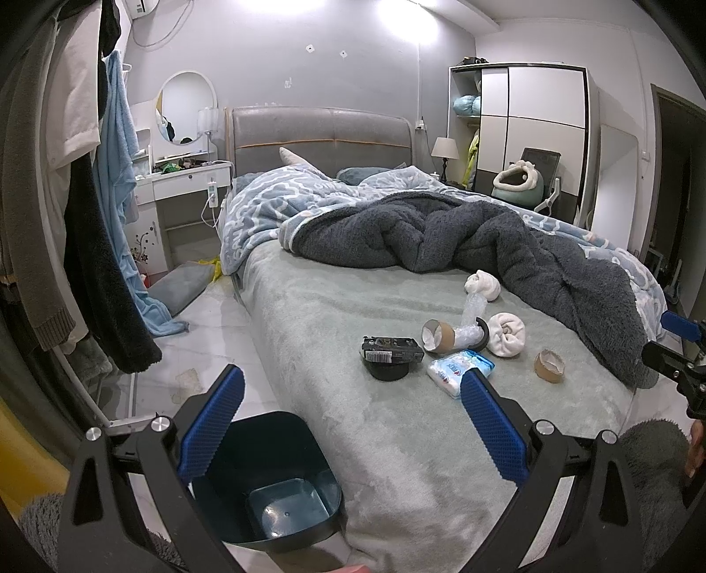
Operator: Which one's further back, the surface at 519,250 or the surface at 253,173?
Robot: The surface at 253,173
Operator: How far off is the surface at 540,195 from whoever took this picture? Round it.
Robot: Approximately 1.6 metres
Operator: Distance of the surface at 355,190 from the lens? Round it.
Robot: Approximately 1.2 metres
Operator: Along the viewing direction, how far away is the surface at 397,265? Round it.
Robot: Approximately 0.6 metres
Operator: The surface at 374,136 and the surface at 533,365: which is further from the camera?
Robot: The surface at 374,136
